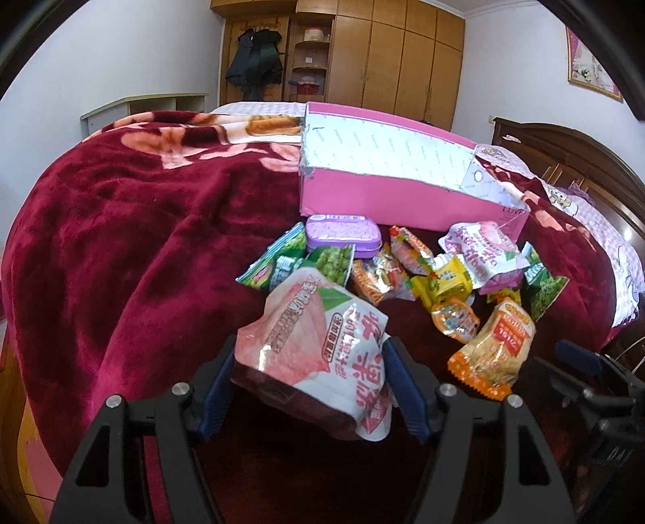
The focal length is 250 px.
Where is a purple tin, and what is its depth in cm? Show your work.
Pixel: (343, 238)
Endpoints: (306, 235), (381, 238)
Size in pixels = sqrt((381 - 306)**2 + (238 - 235)**2) = 75 px
True size ~ 5.6 cm
Depth = focal length * true size / size in pixels = 250 * 5.6 / 75 = 18.7 cm
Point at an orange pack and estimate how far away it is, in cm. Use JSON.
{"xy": [496, 346], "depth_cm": 11.5}
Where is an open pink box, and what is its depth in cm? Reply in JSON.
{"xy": [403, 189], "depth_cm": 18.6}
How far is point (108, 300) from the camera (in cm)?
13.2
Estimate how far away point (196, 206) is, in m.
0.185
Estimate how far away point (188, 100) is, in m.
1.421
